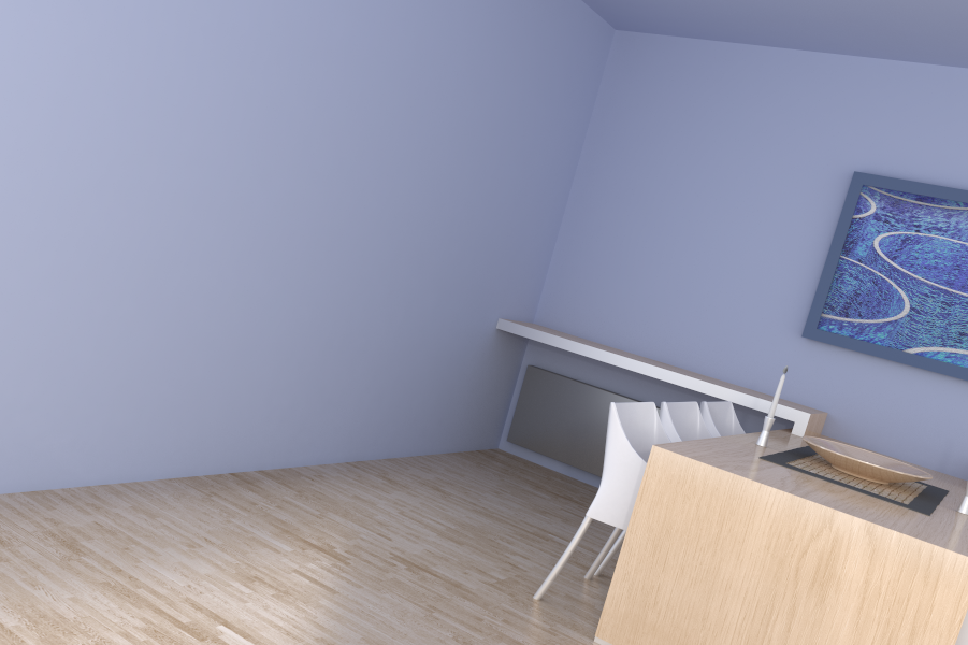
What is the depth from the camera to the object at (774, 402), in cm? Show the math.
Opposite edges: (787, 368), (760, 446)
True span parallel to the image plane ~ 34.1 cm
Span in the image = sqrt((787 - 760)**2 + (446 - 368)**2) = 83 px
Focal length ~ 950 px
Depth = focal length * true span / span in the image = 950 * 34.1 / 83 = 390.3 cm
